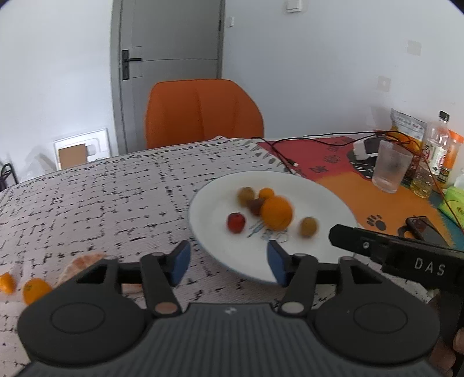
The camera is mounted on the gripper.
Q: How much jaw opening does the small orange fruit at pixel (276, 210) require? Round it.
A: 4 centimetres
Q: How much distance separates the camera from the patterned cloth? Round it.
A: 29 centimetres
